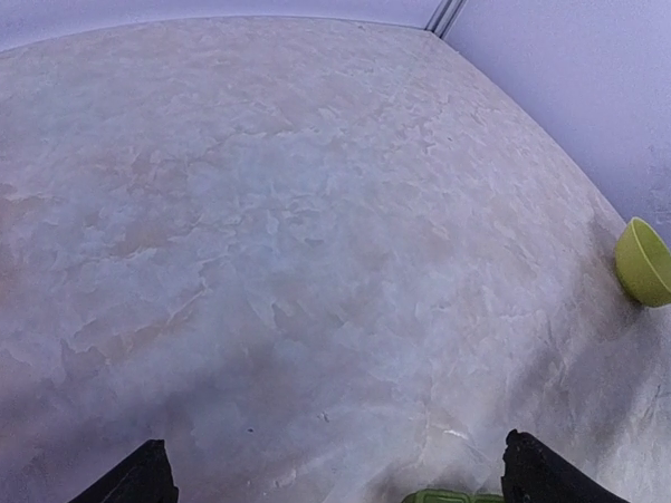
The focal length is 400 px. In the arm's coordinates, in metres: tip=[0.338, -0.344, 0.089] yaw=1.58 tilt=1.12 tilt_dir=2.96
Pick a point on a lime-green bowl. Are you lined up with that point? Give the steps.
Lime-green bowl: pixel (648, 270)
Spot straight below the gripper: (273, 485)
Offset right in the image ≈ 0.361 m
Offset up in the image ≈ 0.166 m
Image right, in the arm's axes = (cos(yaw), sin(yaw)) = (cos(1.58), sin(1.58)) = (-0.009, 1.000)
Image up, in the arm's axes = (-sin(yaw), cos(yaw)) = (-1.000, -0.009)
Move = offset right · image right + offset up · image up = 0.361 · (-0.009, 1.000) + 0.166 · (-1.000, -0.009) = (-0.169, 0.360) m
New position = tip + move = (0.338, -0.344) + (-0.169, 0.360) = (0.169, 0.016) m
Distance to move = √((-0.169)² + 0.360²) = 0.398 m
Lined up (within 0.02 m)? 0.398 ≥ 0.02, so no
